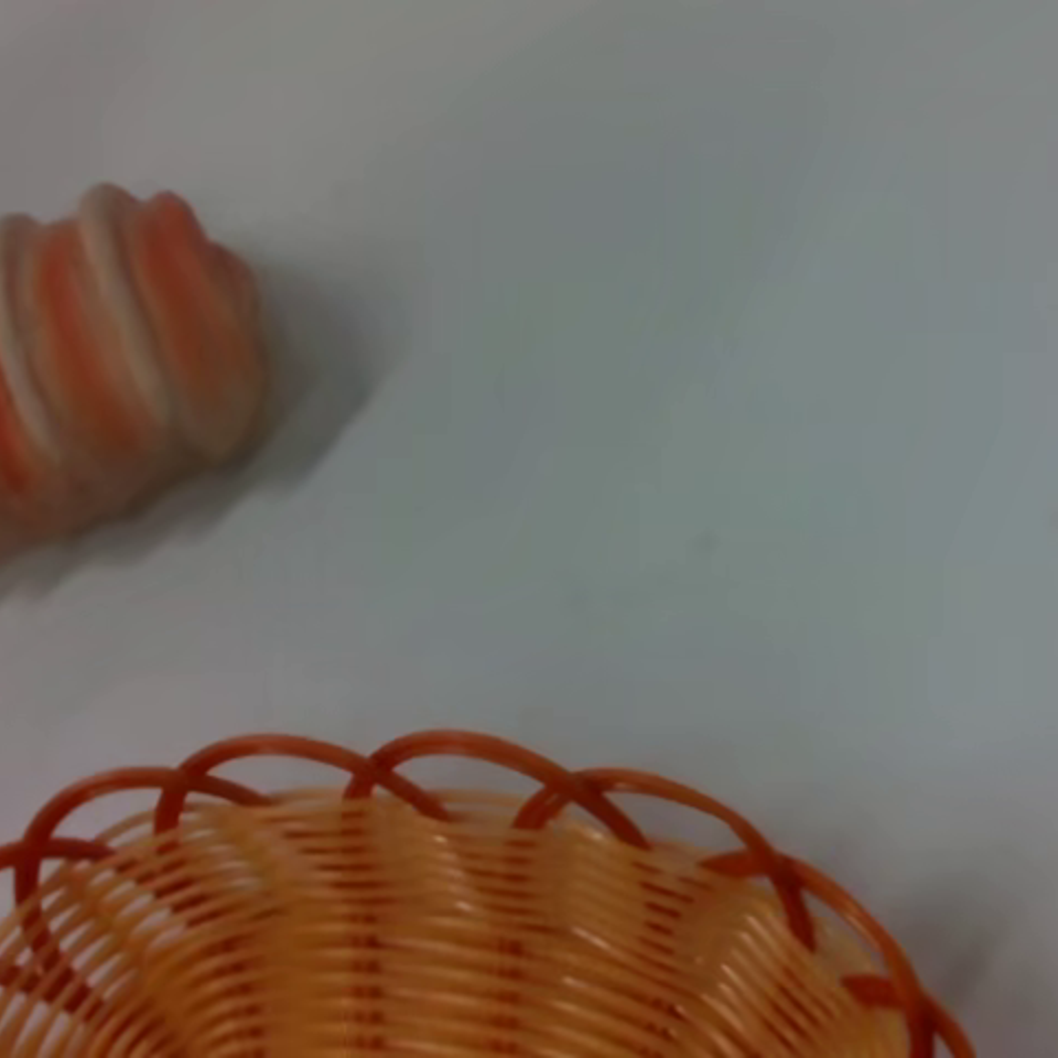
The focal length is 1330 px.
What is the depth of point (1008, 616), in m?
0.234
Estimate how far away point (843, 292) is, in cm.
26.6
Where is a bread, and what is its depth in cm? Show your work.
Pixel: (76, 355)
Edge pixels: (15, 216), (116, 515)
Size in pixels = sqrt((116 - 15)**2 + (515 - 216)**2) = 316 px
True size ~ 6.1 cm
Distance from the camera = focal length * true size / size in pixels = 1330 * 6.1 / 316 = 25.7 cm
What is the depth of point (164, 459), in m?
0.263
